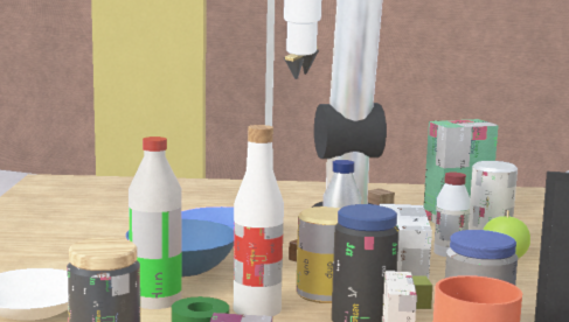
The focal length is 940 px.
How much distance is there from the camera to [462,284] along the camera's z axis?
982 millimetres

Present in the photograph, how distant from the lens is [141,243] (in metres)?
1.142

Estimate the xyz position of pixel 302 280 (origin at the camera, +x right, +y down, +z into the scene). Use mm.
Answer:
(22, 153, 1202)

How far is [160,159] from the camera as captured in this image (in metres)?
1.140

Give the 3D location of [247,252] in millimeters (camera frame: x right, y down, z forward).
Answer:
(-45, 110, 1125)

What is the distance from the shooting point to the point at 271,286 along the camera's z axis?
3.731 ft

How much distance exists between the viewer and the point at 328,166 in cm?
150.0

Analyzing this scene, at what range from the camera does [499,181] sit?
143.1cm

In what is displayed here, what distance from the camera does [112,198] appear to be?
5.517ft

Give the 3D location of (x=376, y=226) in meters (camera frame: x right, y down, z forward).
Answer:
(0.104, 0.075, 1.070)

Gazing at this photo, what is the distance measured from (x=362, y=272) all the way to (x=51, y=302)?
39.2 centimetres

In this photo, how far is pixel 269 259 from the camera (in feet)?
3.700

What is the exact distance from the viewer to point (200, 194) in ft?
5.678
